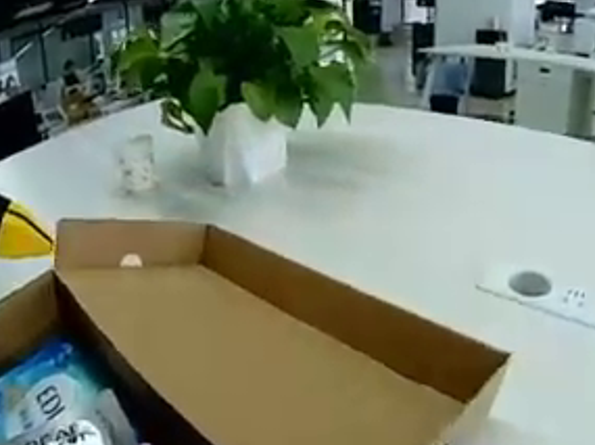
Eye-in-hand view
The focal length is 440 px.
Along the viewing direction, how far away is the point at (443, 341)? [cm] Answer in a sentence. The camera sees the point at (443, 341) at a depth of 24.9 cm.
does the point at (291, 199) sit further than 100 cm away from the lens No.
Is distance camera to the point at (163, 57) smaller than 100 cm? Yes.
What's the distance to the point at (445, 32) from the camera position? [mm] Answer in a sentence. Along the camera's viewing axis, the point at (445, 32) is 5004 mm out.
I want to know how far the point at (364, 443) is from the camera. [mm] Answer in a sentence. The point at (364, 443) sits 193 mm from the camera.
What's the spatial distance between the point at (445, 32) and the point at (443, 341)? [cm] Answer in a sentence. In the real scene, the point at (445, 32) and the point at (443, 341) are separated by 563.5 cm, point to point.
